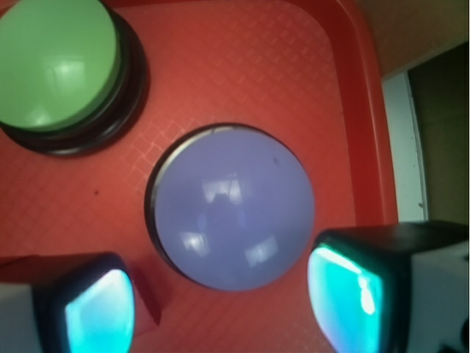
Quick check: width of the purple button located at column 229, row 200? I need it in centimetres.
7.6
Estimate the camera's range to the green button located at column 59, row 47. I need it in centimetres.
9.8
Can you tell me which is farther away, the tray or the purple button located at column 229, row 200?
tray
